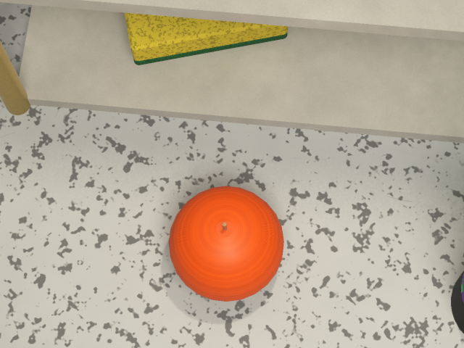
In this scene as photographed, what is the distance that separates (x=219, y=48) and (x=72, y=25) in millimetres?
108

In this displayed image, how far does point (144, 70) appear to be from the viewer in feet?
2.561

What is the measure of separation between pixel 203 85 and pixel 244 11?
16.2cm

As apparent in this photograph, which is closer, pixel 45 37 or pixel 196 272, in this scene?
pixel 196 272

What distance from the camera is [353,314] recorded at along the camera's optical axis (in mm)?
731

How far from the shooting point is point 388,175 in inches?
30.01

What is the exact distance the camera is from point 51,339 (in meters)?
0.730

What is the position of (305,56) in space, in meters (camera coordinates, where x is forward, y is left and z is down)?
(0.781, -0.052, -0.083)

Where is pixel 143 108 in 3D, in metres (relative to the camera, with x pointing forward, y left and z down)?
(0.771, 0.062, -0.046)

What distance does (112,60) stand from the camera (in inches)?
30.85

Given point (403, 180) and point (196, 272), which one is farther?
point (403, 180)

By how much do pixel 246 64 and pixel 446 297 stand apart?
214 mm

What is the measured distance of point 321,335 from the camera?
727 millimetres

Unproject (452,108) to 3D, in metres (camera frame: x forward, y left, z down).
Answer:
(0.766, -0.153, -0.046)

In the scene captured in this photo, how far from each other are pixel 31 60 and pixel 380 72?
9.78 inches

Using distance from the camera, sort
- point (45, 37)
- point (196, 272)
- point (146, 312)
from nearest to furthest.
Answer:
point (196, 272)
point (146, 312)
point (45, 37)

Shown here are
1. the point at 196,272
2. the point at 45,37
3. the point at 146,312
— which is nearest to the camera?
the point at 196,272

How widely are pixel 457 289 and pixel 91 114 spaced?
0.925ft

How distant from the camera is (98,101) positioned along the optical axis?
0.773 metres

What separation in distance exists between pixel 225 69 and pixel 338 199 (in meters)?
0.122

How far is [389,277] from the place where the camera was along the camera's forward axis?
739 mm

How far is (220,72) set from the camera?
779mm
